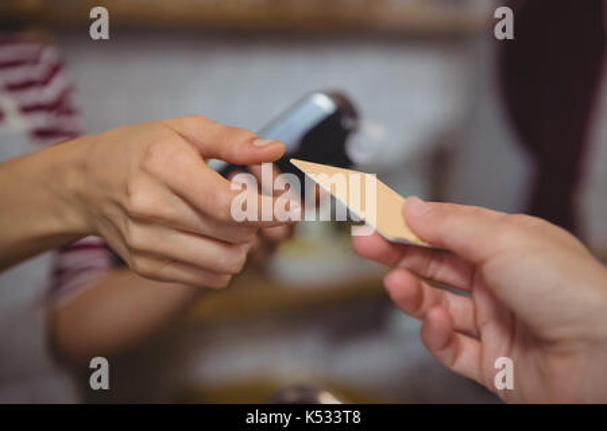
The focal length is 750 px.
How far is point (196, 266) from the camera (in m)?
0.400
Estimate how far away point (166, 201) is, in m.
0.371
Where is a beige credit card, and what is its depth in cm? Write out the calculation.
Location: (364, 200)
Endpoints: (292, 159), (428, 244)
Apparent size = sqrt((428 - 292)^2 + (244 - 159)^2) = 160 px
True size ≈ 7.8 cm
Distance from the camera = focal length * true size / apparent size = 750 * 7.8 / 160 = 36.6 cm
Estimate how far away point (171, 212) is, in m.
0.373
